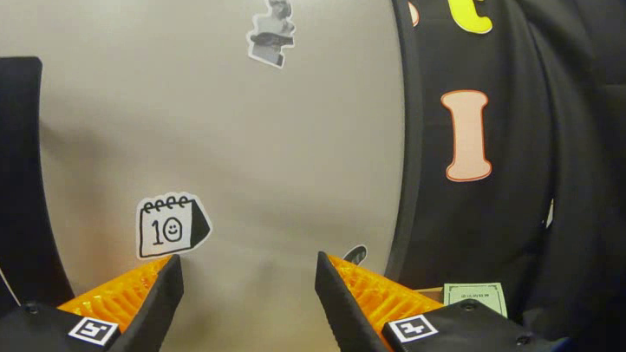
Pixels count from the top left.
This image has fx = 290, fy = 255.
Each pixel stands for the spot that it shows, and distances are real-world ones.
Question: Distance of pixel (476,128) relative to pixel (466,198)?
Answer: 213 millimetres.

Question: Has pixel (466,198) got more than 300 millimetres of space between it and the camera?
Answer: Yes.

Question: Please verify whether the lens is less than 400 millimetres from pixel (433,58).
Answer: No.

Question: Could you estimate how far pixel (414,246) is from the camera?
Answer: 714 millimetres.

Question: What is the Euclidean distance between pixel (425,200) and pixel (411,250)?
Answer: 157 millimetres.

